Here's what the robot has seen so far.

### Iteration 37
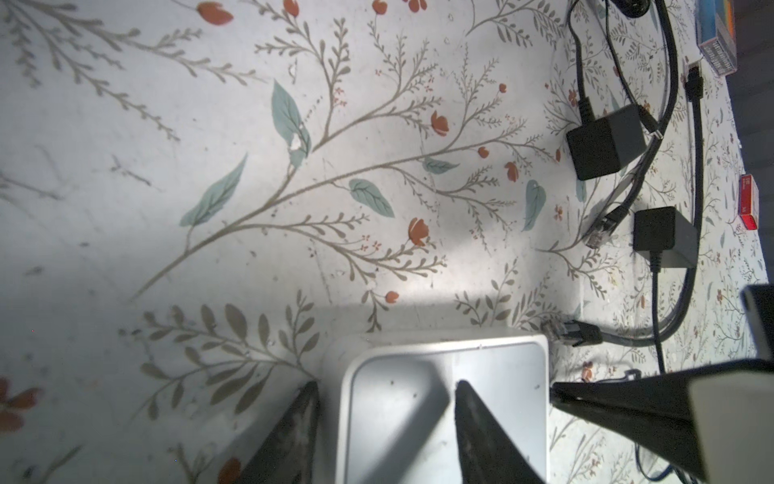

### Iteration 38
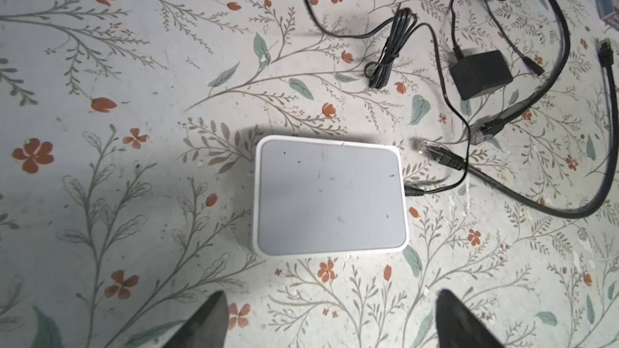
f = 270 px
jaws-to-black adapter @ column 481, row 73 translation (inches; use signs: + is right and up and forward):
5.7, 1.3, 7.7
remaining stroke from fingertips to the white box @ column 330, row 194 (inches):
3.3
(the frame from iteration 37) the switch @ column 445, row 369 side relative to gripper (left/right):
right
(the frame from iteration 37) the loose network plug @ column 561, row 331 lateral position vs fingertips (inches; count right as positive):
4.4
